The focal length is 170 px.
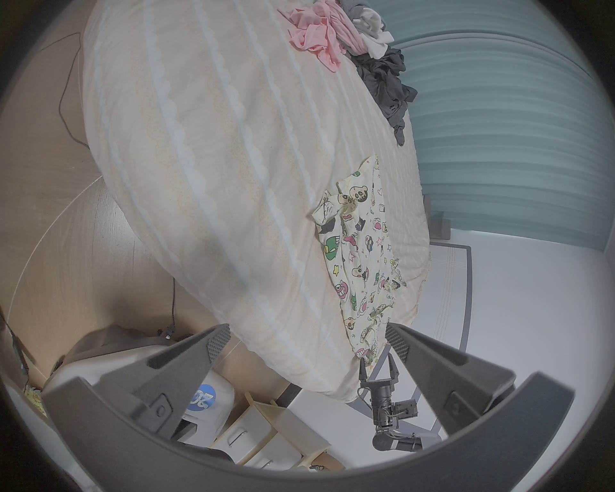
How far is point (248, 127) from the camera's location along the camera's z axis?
169 mm

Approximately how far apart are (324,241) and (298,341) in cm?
18.9

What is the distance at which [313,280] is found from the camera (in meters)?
0.284

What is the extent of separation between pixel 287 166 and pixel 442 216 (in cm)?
188.3

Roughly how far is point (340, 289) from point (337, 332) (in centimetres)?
12.3

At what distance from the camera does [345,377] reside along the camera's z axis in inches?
18.50

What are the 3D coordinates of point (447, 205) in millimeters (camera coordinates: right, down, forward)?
(1441, -421, 1347)

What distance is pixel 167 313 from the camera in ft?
1.419

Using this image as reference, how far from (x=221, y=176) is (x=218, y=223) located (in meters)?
0.051

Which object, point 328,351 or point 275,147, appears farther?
point 328,351

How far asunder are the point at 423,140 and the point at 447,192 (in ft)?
1.836

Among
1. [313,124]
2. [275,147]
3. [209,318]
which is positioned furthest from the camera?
[209,318]

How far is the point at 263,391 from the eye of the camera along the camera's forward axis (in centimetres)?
76.7

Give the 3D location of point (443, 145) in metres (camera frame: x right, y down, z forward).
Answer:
(1.145, -0.842, 0.991)

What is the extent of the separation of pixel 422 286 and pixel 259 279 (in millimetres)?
1006

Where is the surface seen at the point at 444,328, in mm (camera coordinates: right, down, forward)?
(840, 499, 755)

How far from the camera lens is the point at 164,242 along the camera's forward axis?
153 millimetres

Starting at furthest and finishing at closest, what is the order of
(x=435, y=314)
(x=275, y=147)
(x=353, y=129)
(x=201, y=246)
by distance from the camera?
(x=435, y=314)
(x=353, y=129)
(x=275, y=147)
(x=201, y=246)

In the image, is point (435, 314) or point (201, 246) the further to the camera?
point (435, 314)

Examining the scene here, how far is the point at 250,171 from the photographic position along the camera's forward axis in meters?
0.183

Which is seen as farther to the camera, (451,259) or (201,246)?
(451,259)

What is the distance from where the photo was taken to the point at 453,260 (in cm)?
109.4

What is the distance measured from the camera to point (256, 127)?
176mm
